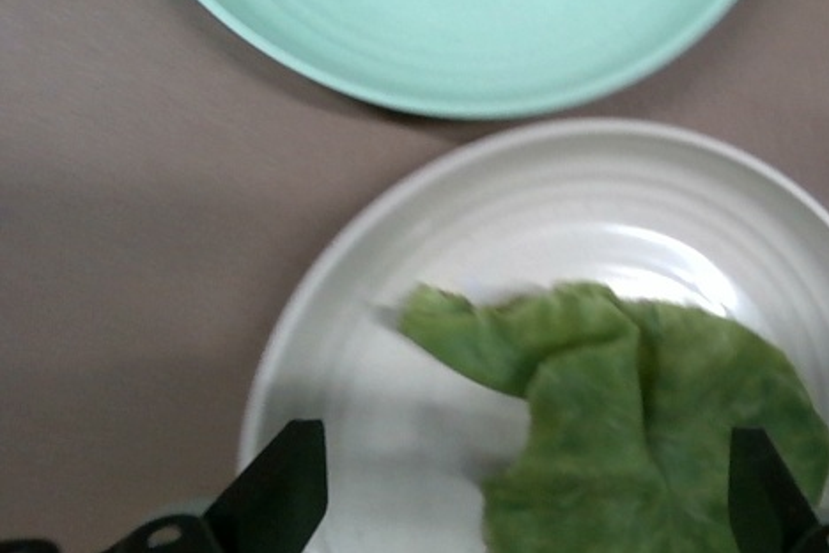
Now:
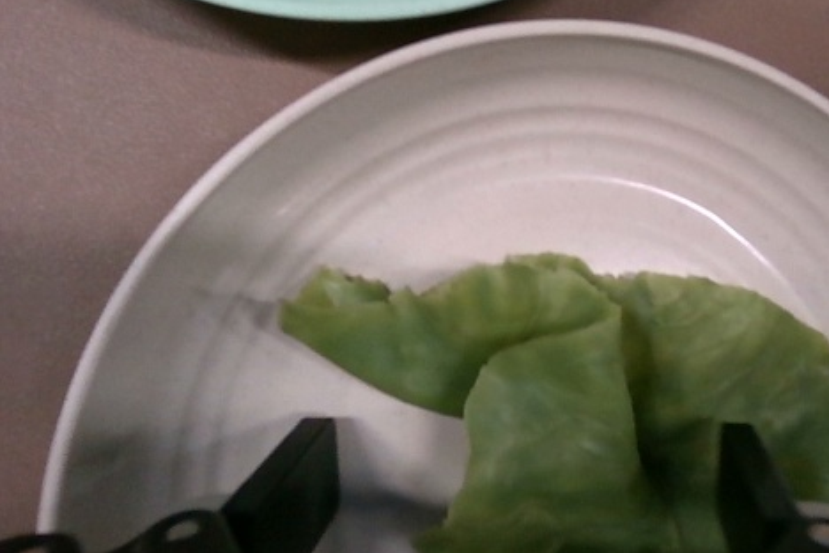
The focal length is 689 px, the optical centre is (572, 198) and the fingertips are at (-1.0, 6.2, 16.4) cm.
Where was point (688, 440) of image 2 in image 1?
[677, 421]
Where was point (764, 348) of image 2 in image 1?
[737, 359]
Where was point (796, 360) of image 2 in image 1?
[760, 368]
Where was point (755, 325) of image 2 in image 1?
[732, 343]
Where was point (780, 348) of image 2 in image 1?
[749, 360]
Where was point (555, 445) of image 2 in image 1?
[588, 422]
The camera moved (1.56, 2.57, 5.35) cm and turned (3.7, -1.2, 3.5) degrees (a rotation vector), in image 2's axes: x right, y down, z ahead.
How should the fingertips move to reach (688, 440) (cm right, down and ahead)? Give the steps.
Same point in image 1: (677, 421)
Lens distortion: small, but there's too little parallax to triangulate reliably
Estimated depth ≈ 14.8 cm
Right of the camera = (x − centre x) × depth / focal length = (688 − 572) × 14.8 / 689 = 2.5 cm
Down from the camera = (y − centre y) × depth / focal length = (440 − 198) × 14.8 / 689 = 5.2 cm
Offset = (right, down, depth) − fingertips = (2.5, 5.2, 14.8) − (-1.0, 6.2, 16.4) = (3.5, -1.0, -1.6) cm
Between the fingers? maybe
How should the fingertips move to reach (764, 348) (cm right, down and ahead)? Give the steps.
Same point in image 1: (737, 359)
Lens distortion: small
With the camera's turn undone = (737, 359) rotated by (-3.7, 1.2, -3.5) degrees = (766, 397)
Disparity in y = 397 − 348 = 49 px
Pixels from centre = 397 − 198 = 199 px
Depth = (focal length × move down − pixels from centre × move ahead) / disparity = (689 × 2.57 − 199 × 5.35) / 49 = (1770.73 − 1064.65) / 49 = 706.08 / 49 = 14.4 cm
Right of the camera = (x − centre x) × depth / focal length = (764 − 572) × 14.4 / 689 = 4.0 cm
Down from the camera = (y − centre y) × depth / focal length = (348 − 198) × 14.4 / 689 = 3.1 cm
Offset = (right, down, depth) − fingertips = (4.0, 3.1, 14.4) − (-1.0, 6.2, 16.4) = (5.0, -3.1, -2.0) cm
Between the fingers? no
